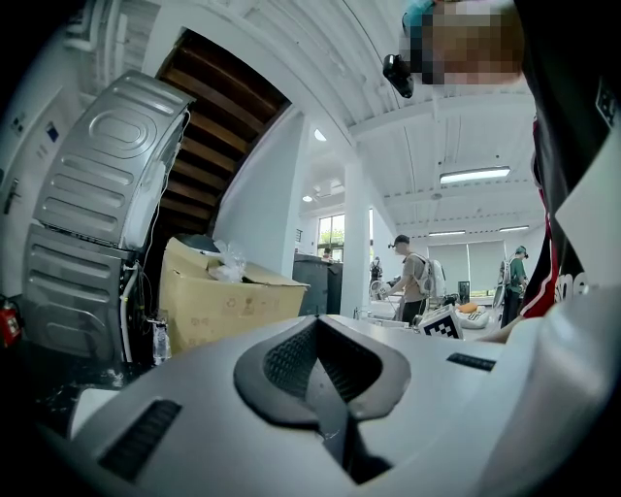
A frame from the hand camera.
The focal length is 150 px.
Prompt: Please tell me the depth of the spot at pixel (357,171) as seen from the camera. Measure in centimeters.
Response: 162.6 cm.

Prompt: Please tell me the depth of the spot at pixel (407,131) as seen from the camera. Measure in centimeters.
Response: 135.3 cm.

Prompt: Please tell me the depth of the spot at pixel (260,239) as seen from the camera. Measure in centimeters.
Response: 107.3 cm.

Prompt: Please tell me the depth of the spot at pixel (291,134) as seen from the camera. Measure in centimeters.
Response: 109.0 cm.

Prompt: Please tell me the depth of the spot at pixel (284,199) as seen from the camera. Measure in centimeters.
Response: 97.4 cm.

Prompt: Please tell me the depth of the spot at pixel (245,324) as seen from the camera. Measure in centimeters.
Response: 45.0 cm.

